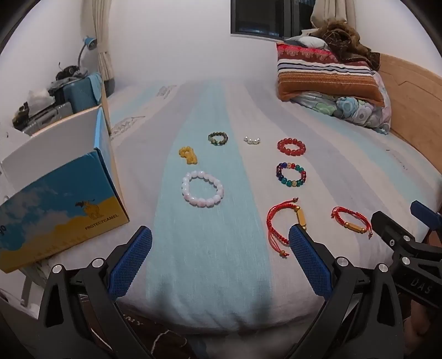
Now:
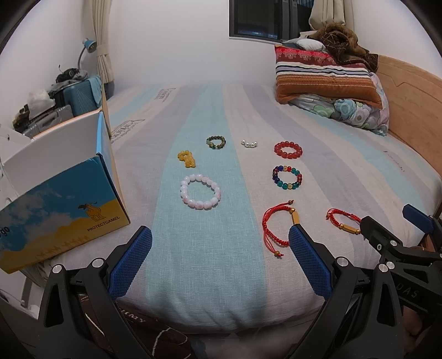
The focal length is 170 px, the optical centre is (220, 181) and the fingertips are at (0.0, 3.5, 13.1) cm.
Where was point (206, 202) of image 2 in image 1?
[208, 200]
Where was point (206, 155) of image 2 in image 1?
[208, 151]
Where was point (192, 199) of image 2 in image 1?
[194, 197]
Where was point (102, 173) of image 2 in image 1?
[100, 169]
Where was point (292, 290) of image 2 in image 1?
[298, 291]
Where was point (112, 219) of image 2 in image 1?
[111, 217]
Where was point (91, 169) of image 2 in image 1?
[88, 165]
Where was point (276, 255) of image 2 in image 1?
[282, 255]
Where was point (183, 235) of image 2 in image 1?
[184, 236]
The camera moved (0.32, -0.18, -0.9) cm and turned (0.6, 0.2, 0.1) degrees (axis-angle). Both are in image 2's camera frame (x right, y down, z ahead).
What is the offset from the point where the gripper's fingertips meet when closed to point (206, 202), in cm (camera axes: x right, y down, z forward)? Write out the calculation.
In image 1: (208, 200)
Lens distortion: small
Without the rotation = (208, 200) rotated by (-0.6, -0.2, -0.1) degrees = (207, 202)
Disparity in x = 207 − 206 = 1 px, too small to triangulate
Estimated depth ≈ 25.0 cm
Right of the camera = (x − centre x) × depth / focal length = (206 − 220) × 25.0 / 170 = -2.1 cm
Down from the camera = (y − centre y) × depth / focal length = (202 − 181) × 25.0 / 170 = 3.1 cm
From the fingertips = (right, down, depth) − fingertips = (-2.1, 3.1, 25.0) − (0.0, 3.5, 13.1) = (-2.1, -0.4, 11.9) cm
Would the fingertips close on that exact spot? no
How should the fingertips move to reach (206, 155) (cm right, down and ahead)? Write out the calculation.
In image 1: (208, 151)
Lens distortion: small
Without the rotation = (208, 151) rotated by (-0.6, -0.2, -0.1) degrees = (207, 153)
Disparity in y = 153 − 155 = -2 px, too small to triangulate
Estimated depth ≈ 36.3 cm
Right of the camera ≈ -2.9 cm
Down from the camera ≈ -5.7 cm
From the fingertips = (right, down, depth) − fingertips = (-2.9, -5.7, 36.3) − (0.0, 3.5, 13.1) = (-2.9, -9.2, 23.2) cm
Would the fingertips close on that exact spot? no
